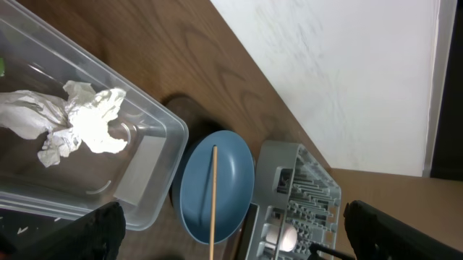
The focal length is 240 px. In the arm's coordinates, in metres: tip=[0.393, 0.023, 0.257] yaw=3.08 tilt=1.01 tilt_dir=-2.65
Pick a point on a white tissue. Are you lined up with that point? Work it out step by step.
White tissue: pixel (36, 113)
Spot straight below the gripper: (38, 160)
Gap right in the image ≈ -0.009 m
Gap up in the image ≈ 0.049 m
Image right, in the arm's axes = (cos(yaw), sin(yaw)) = (cos(3.08), sin(3.08)) = (-0.998, 0.062)
Image up, in the arm's axes = (-sin(yaw), cos(yaw)) = (-0.062, -0.998)
Move = gap right × image right + gap up × image up = -0.009 × (-0.998, 0.062) + 0.049 × (-0.062, -0.998) = (0.006, -0.049) m
Target = tip + move = (0.393, 0.023) + (0.006, -0.049) = (0.399, -0.026) m
Distance to move = √(0.006² + (-0.049)²) = 0.049 m
Lined up (within 0.02 m)? 0.049 ≥ 0.02, so no
